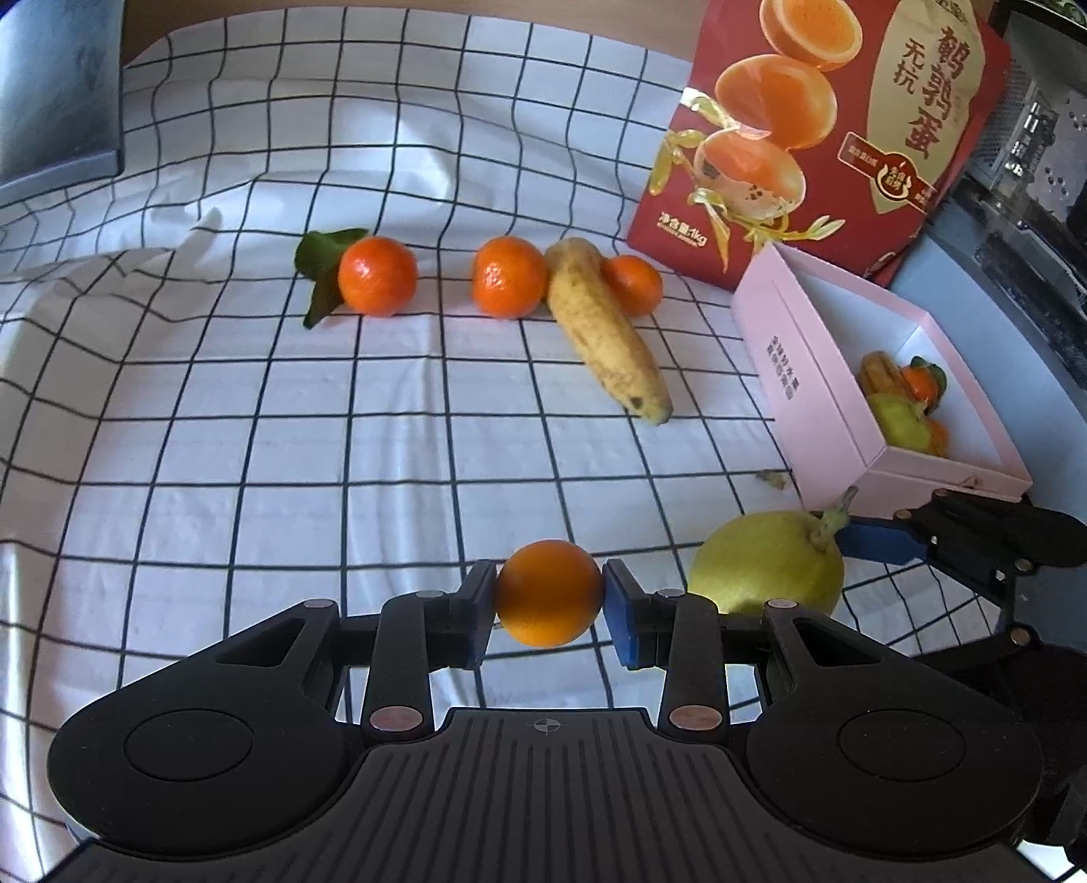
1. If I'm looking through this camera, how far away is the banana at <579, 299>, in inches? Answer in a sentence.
Along the camera's viewing axis, the banana at <579, 299> is 10.5 inches out.
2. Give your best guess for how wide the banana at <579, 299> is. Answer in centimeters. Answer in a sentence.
The width across the banana at <579, 299> works out to 3.2 centimeters.
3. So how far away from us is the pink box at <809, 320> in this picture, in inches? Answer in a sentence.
The range from the camera to the pink box at <809, 320> is 10.6 inches.
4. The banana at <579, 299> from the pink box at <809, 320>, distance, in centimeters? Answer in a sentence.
Measured point to point, the banana at <579, 299> and the pink box at <809, 320> are 14.0 centimeters apart.
